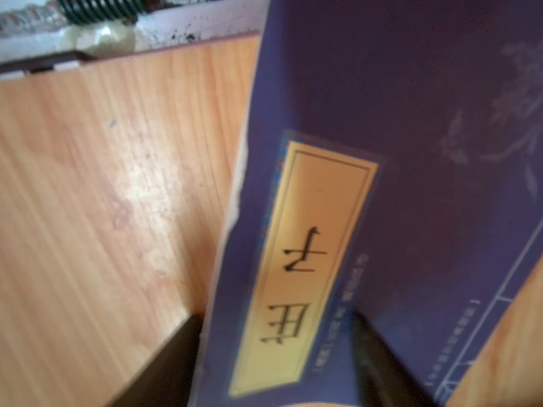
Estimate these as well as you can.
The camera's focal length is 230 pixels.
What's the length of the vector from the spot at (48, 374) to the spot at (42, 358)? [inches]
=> 0.3
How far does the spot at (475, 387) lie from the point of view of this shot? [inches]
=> 5.3
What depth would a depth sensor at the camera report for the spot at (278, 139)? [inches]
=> 2.5
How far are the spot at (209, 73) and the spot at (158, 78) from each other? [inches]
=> 0.6
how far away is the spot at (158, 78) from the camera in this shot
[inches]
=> 2.6
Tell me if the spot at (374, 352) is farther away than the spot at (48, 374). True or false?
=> false
